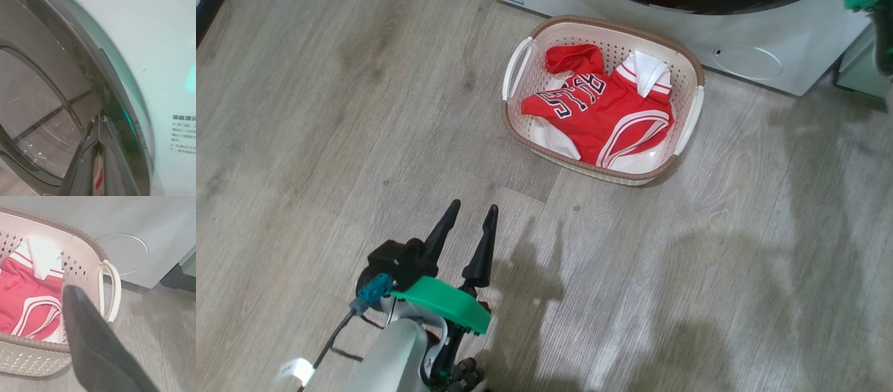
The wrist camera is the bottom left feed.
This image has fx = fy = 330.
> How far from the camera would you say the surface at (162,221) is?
613 mm.
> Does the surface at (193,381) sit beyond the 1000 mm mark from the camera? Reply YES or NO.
NO.
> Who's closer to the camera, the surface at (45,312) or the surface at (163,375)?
The surface at (45,312).
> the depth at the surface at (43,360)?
465 mm.
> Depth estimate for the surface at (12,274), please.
566 mm.
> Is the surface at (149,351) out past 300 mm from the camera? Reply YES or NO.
YES.
